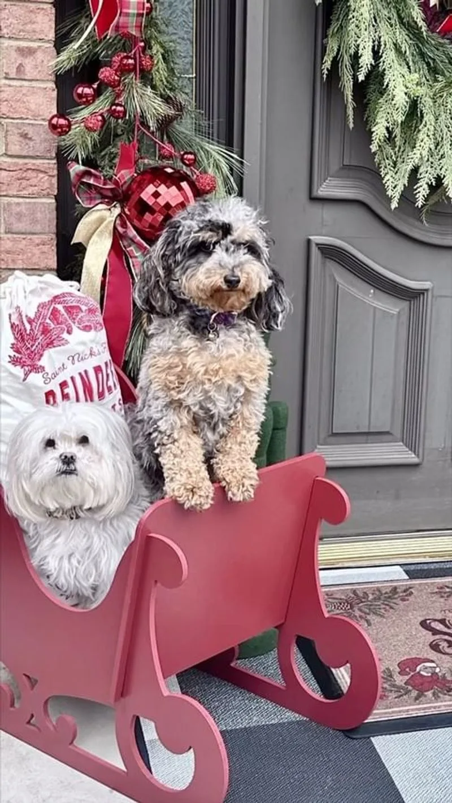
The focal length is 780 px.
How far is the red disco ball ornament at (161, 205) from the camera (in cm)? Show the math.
Opposite edges: (188, 175), (135, 231)
True span ≈ 17.1 cm
Span in pixels = √((188 - 135)² + (231 - 175)²) = 77 px
Distance = focal length × true span / span in pixels = 780 × 17.1 / 77 = 173.2 cm
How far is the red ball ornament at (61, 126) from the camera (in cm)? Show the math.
Opposite edges: (59, 113), (59, 136)
True span ≈ 5.2 cm
Span in pixels = 136 - 113 = 23 px
Distance = focal length × true span / span in pixels = 780 × 5.2 / 23 = 176.3 cm
